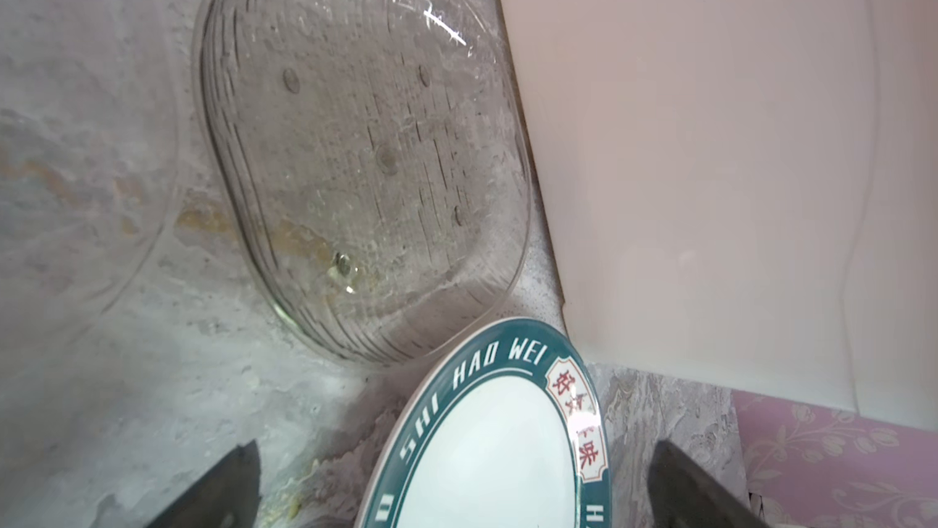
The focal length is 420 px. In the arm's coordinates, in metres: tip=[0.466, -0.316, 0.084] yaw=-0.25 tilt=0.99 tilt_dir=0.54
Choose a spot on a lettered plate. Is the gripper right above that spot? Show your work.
Lettered plate: at (481, 480)
Going straight down, the gripper lands at: (310, 413)
Error right in the image ≈ 0.083 m
Error up in the image ≈ -0.041 m
Image right, in the arm's axes = (cos(yaw), sin(yaw)) = (cos(-0.25), sin(-0.25)) = (0.969, -0.247)
Image up, in the arm's axes = (-sin(yaw), cos(yaw)) = (0.247, 0.969)
Move = error right * image right + error up * image up = 0.083 * (0.969, -0.247) + (-0.041) * (0.247, 0.969) = (0.070, -0.060) m
Target = tip + move = (0.466, -0.316) + (0.070, -0.060) = (0.536, -0.376) m
Distance to move = sqrt(0.070^2 + (-0.060)^2) = 0.092 m
Lined up (within 0.02 m)? 0.092 >= 0.02, so no
